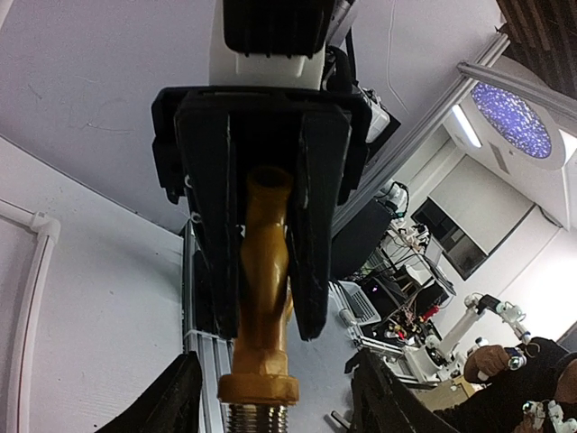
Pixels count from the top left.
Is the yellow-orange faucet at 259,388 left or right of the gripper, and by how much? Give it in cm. left by 0.6 centimeters
